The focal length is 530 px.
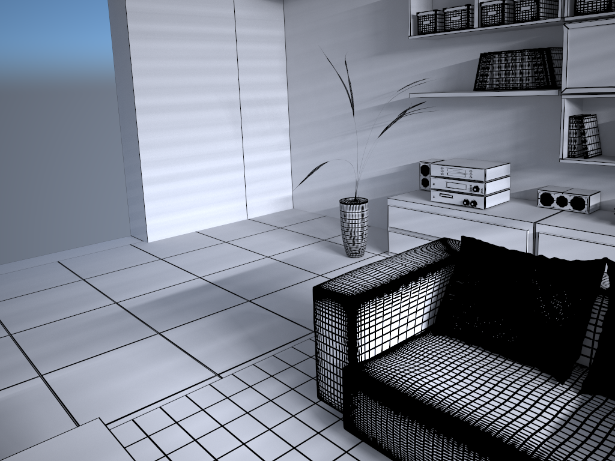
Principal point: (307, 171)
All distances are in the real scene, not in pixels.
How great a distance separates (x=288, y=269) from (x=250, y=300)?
575 mm

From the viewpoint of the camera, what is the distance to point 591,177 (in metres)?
3.39

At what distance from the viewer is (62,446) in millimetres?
1404

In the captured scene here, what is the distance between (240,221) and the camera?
17.4ft

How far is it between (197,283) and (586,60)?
9.20 ft

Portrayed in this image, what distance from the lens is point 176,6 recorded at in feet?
15.2

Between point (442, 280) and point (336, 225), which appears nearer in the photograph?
point (442, 280)

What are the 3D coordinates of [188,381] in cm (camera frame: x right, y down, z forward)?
(-54, 96, 241)

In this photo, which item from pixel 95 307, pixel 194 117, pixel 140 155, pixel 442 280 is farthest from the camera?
pixel 194 117

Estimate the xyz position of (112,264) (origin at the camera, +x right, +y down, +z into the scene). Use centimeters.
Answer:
(-152, 72, 412)

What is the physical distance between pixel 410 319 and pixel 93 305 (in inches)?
84.7

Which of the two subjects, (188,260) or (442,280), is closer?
(442,280)

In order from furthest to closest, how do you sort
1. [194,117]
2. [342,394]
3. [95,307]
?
[194,117]
[95,307]
[342,394]

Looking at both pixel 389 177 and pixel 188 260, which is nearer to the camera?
pixel 188 260

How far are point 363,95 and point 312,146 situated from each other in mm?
878

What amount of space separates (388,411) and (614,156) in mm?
2397

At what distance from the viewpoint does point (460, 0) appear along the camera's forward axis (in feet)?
12.8

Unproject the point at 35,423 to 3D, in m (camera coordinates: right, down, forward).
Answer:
(-1.10, 1.02, 2.15)

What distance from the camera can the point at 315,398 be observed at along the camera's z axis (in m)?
2.24

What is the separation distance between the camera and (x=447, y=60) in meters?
4.07

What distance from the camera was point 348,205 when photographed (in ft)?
12.8

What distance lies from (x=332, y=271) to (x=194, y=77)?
2.25m

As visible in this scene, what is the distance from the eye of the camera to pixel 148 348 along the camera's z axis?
2.74 m
